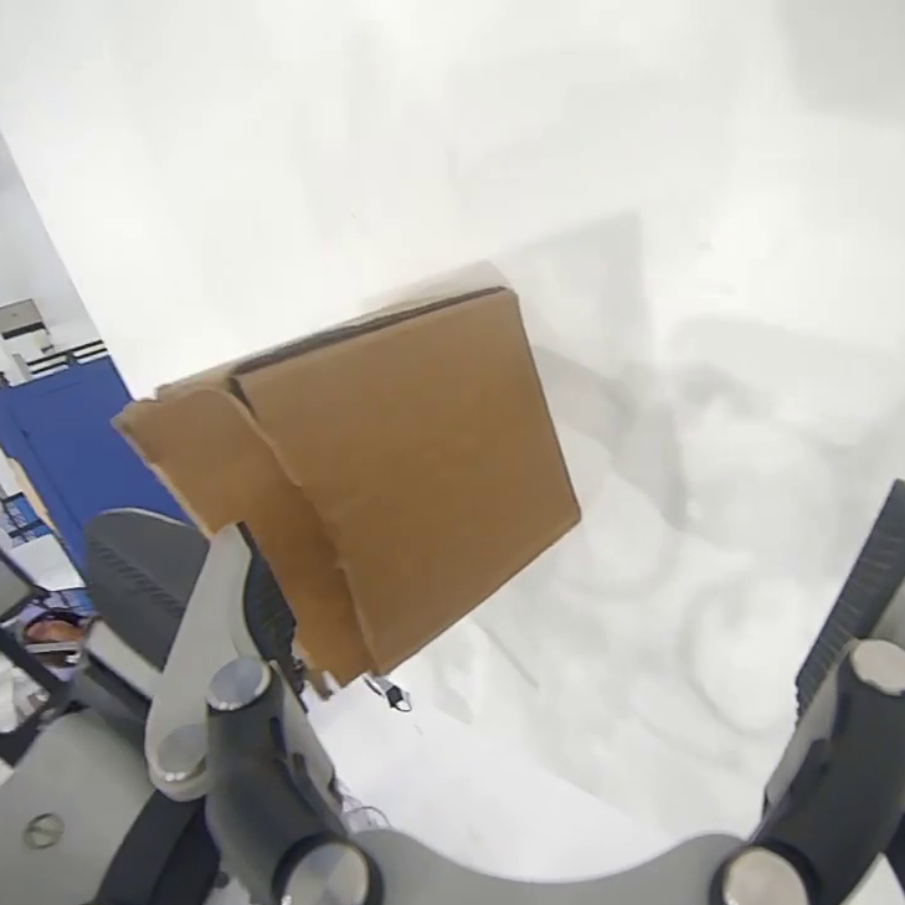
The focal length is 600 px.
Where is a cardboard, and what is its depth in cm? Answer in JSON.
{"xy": [390, 459], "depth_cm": 14.8}
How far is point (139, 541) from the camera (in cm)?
15.3
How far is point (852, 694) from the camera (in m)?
0.07
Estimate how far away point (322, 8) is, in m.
0.17
